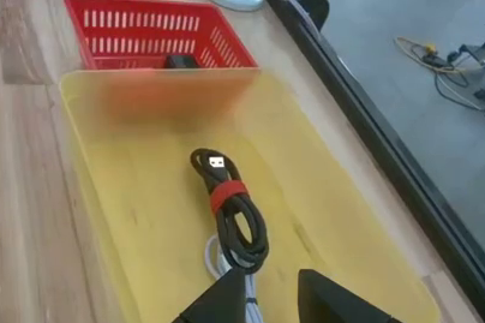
How should the jaws travel relative to themselves to get to the yellow bin seen at (147, 115), in metres? Roughly is fine. Positive means right and up and forward. (-0.09, 0.02, 0.25)
If you want to line up with the red strap seen at (229, 189), is it a left or a right move? left
By how much should the gripper move forward to bring its tips level with the red strap seen at (229, 189), in metres? Roughly is fine. 0.19
